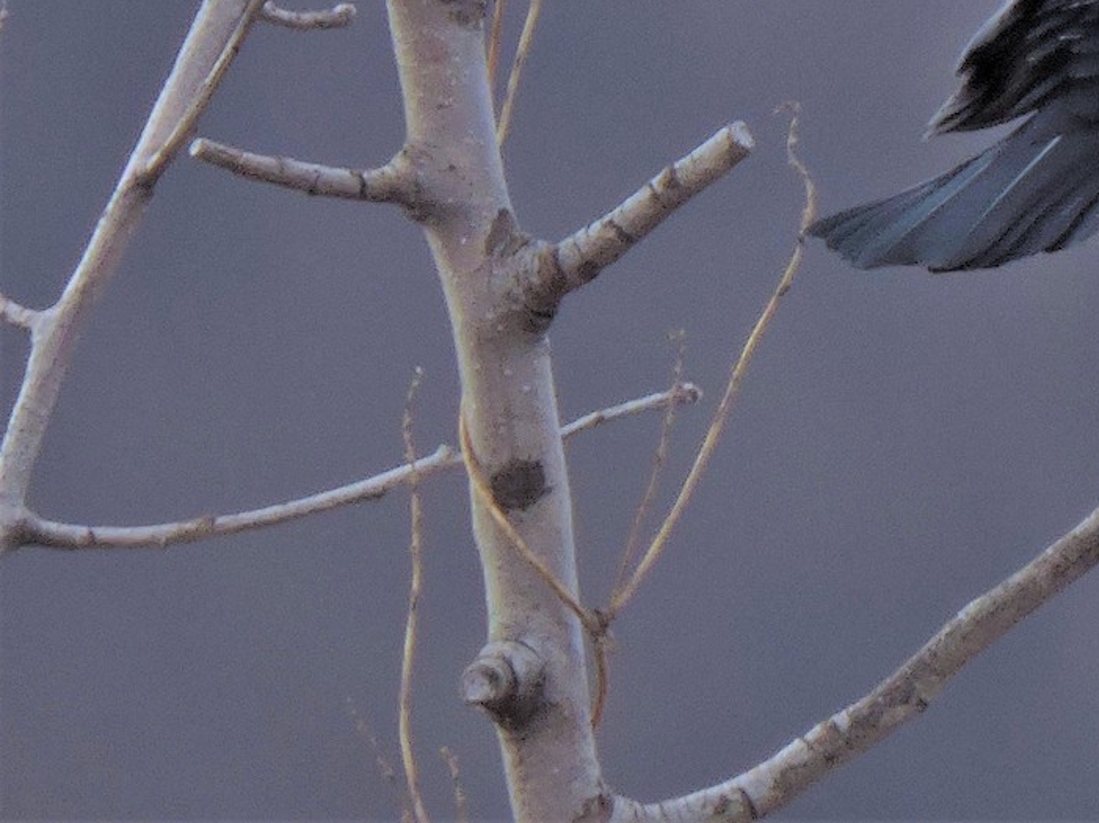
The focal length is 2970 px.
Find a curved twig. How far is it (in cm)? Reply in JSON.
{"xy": [311, 502], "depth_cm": 59.4}
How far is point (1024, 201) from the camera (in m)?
0.609
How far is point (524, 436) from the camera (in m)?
0.520
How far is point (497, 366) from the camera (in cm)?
51.9
